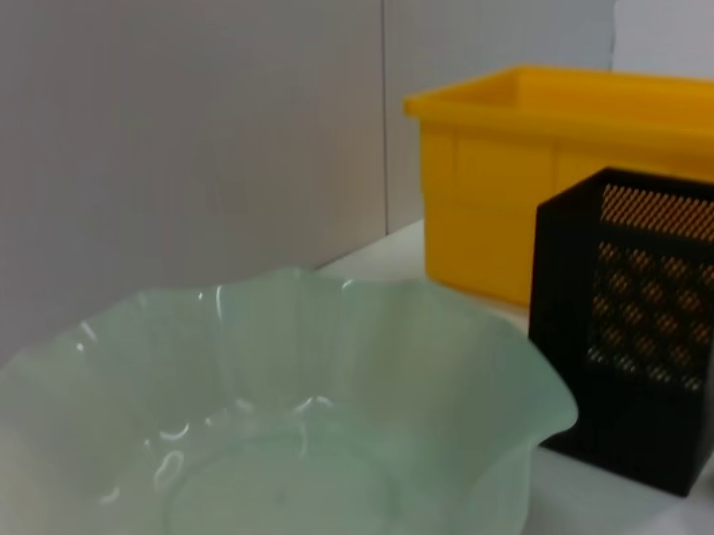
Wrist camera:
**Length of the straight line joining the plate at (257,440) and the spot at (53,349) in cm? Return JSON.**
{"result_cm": 9.4}

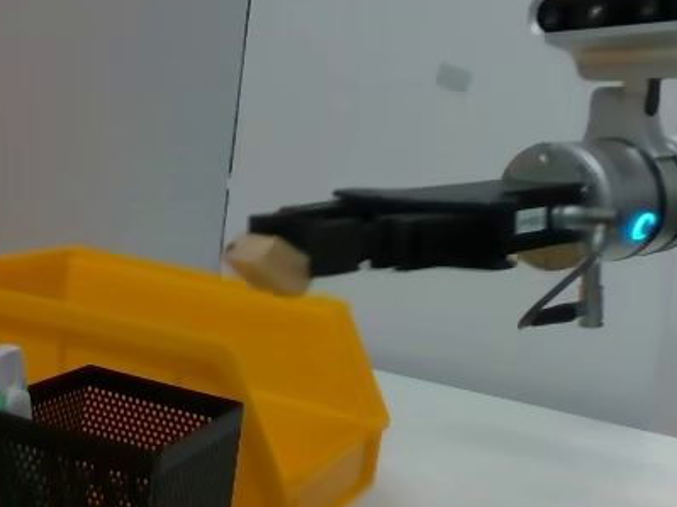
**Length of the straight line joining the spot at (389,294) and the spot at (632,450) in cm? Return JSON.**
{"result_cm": 25.3}

